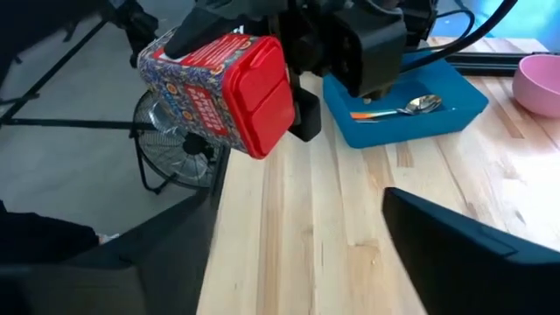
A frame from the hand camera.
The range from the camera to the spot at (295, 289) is 35.3 centimetres.
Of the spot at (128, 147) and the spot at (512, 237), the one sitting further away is the spot at (128, 147).
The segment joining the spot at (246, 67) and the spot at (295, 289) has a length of 29.7 centimetres.
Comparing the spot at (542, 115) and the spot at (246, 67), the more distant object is the spot at (542, 115).
